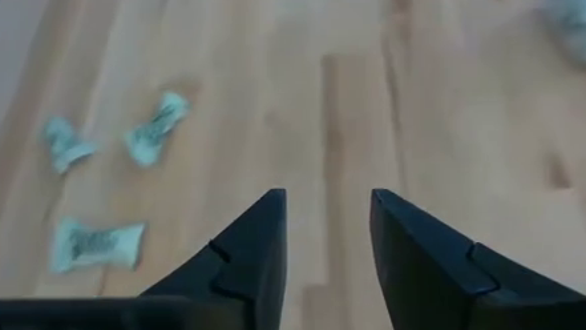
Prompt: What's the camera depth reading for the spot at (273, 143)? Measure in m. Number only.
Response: 0.275

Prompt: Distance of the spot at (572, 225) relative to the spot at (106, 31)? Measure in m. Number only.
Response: 0.358

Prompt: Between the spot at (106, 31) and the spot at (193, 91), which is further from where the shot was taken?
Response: spot at (106, 31)

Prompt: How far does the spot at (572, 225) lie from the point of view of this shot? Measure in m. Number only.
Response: 0.218

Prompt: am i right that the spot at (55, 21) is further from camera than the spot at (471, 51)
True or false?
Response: True

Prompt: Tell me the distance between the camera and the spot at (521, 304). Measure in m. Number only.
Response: 0.057

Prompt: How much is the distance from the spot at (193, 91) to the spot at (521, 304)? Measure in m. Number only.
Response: 0.280

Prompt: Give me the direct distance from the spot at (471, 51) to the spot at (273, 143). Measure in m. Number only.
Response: 0.141

